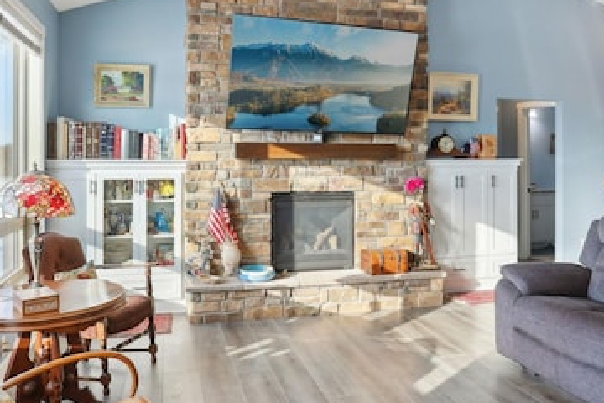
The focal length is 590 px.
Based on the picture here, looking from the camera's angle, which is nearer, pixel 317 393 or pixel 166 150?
pixel 317 393

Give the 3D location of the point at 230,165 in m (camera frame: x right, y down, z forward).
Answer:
(-0.62, -0.32, 5.14)

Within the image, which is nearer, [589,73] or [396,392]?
[396,392]

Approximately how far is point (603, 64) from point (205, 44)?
4.58 metres

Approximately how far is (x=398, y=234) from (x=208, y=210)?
179 cm

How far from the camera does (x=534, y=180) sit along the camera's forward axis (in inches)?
335

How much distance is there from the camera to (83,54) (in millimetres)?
5331

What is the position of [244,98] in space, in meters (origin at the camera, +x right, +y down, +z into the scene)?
(-0.49, -0.88, 5.02)

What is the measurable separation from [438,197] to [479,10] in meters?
2.10

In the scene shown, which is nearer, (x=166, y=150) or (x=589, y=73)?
(x=166, y=150)

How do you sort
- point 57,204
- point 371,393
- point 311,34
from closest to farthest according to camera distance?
1. point 57,204
2. point 371,393
3. point 311,34

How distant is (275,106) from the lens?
5130 mm

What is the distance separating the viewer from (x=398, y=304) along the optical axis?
17.4 feet

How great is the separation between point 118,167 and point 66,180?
0.43 meters

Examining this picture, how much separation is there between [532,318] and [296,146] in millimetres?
2550

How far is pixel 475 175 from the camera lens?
19.4ft

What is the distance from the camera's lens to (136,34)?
542 centimetres

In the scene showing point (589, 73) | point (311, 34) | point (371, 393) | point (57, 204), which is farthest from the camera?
point (589, 73)

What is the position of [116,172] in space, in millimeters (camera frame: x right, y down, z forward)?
(-1569, -253, 5044)

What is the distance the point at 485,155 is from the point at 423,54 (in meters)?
1.26

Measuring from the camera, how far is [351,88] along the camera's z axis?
5.29m

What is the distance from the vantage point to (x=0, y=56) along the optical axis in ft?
13.2

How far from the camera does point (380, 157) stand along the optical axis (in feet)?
17.9
